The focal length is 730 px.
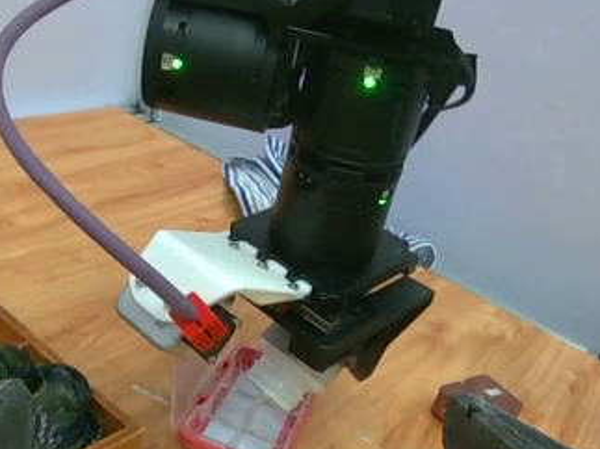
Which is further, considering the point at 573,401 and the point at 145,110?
the point at 145,110

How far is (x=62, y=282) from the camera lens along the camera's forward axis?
20.95 inches

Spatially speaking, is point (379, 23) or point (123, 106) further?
point (123, 106)

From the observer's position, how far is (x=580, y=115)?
2.434ft

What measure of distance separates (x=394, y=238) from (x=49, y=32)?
0.58 metres

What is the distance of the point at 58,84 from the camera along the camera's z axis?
0.87 metres

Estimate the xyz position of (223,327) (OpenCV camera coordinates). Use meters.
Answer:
(-0.032, 0.043, 0.302)

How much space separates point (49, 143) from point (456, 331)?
1.488 ft

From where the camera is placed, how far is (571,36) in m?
0.73

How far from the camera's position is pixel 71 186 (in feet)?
2.24

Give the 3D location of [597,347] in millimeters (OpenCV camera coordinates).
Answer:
(309, 130, 774)

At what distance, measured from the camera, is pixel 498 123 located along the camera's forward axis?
30.79 inches

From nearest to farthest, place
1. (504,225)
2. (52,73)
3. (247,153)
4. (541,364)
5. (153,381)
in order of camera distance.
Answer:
(153,381), (541,364), (504,225), (52,73), (247,153)

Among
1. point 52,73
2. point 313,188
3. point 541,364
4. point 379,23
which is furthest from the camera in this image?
point 52,73

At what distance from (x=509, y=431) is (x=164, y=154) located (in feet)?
2.44

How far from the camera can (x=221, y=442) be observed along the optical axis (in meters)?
0.41

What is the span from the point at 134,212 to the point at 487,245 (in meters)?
0.39

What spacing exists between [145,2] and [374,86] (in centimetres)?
69.5

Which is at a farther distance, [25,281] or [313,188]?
[25,281]

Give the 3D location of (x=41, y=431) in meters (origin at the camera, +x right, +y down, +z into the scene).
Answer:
(-0.118, 0.094, 0.314)

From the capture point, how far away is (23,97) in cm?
82.8

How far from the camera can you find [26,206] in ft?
2.04

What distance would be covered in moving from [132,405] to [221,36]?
23.2 cm
